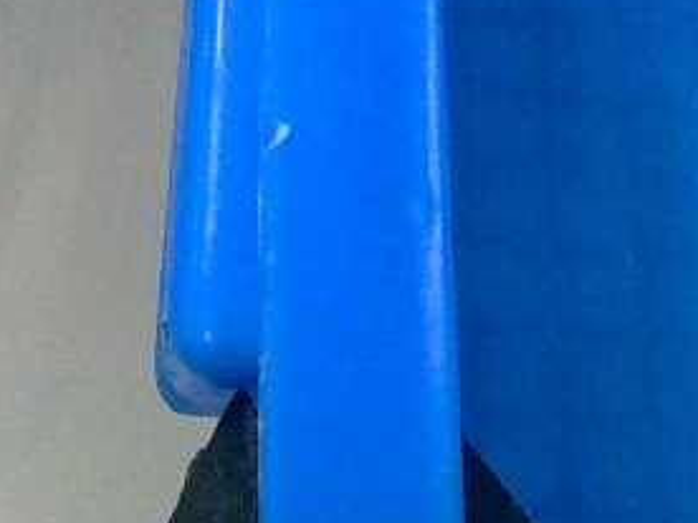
Estimate the camera's range to the box near <345, 69>.
Answer:
80 mm
Pick the nearer of point <193, 198> and point <557, 104>.
Answer:
point <193, 198>
Checking: how far is point <542, 170> from my camera right now?
Answer:
264 mm
Estimate the distance from the camera to point <236, 486>.
Answer:
80 mm
how far is it point <421, 188> to the box near <345, 69>
Answer:
11 mm
Work out how far point <421, 188> is from the camera's viewpoint.
Answer:
79 mm
Point <489, 425> closer than 100 mm to the lens? Answer yes or no.
Answer:
no
What distance is point <502, 309> from the camera at?
Answer:
257 mm
